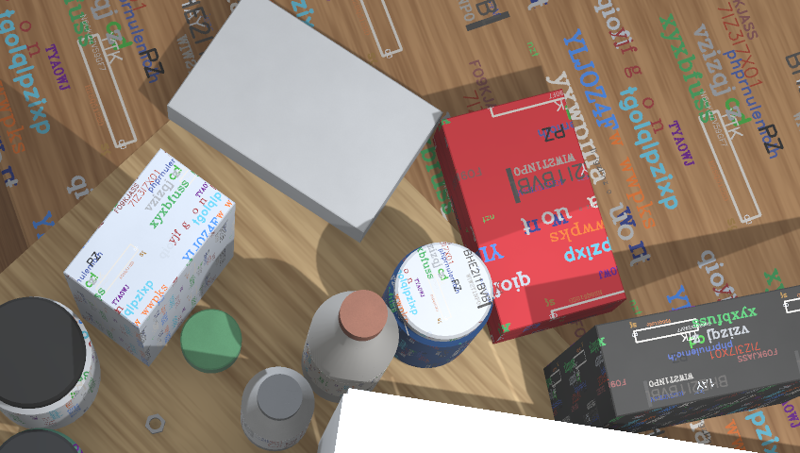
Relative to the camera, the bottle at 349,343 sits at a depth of 1.32 m.
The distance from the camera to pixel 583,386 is 1.38 m.
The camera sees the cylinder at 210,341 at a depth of 1.48 m.
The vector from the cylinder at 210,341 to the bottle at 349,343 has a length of 0.19 m.
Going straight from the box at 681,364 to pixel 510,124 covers 0.26 m.
